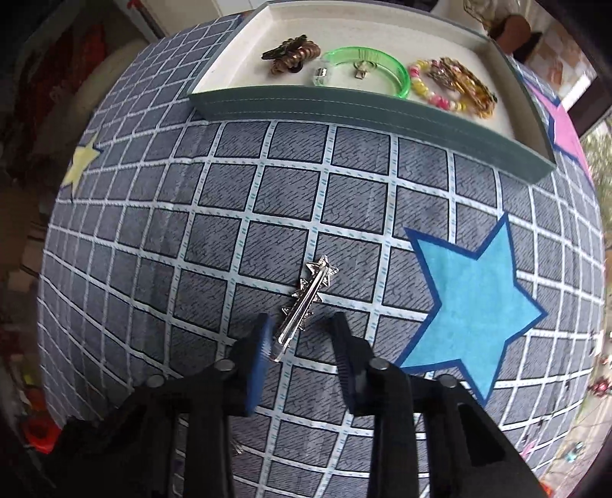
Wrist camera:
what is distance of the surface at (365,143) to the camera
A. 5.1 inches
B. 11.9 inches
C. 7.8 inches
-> A.
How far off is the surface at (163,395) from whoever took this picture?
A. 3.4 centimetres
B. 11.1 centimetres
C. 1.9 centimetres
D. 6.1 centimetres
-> D.
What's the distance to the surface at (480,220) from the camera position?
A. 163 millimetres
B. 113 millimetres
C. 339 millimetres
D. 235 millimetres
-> B.
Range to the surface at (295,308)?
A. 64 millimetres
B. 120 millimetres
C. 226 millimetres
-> B.
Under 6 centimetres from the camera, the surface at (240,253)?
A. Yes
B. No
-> B.
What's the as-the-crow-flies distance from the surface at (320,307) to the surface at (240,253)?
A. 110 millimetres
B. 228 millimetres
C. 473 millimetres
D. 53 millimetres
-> D.
